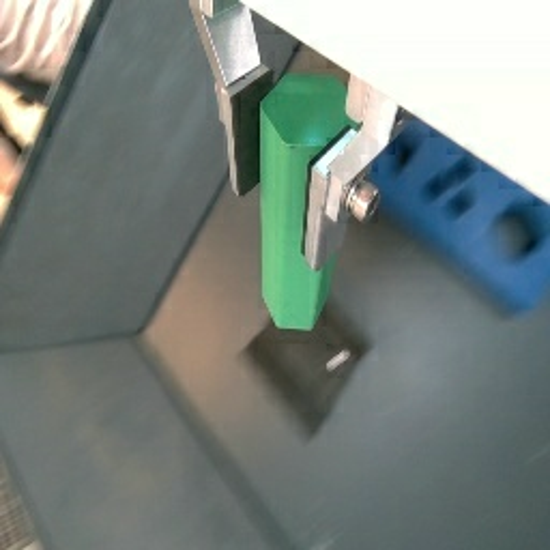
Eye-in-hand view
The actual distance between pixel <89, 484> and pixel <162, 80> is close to 0.40 m.
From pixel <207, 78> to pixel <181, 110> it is 0.05 m.
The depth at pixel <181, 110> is 0.45 m.
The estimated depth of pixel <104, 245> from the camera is 0.48 m.
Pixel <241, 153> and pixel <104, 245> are 0.40 m apart.
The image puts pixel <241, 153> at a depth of 0.15 m.
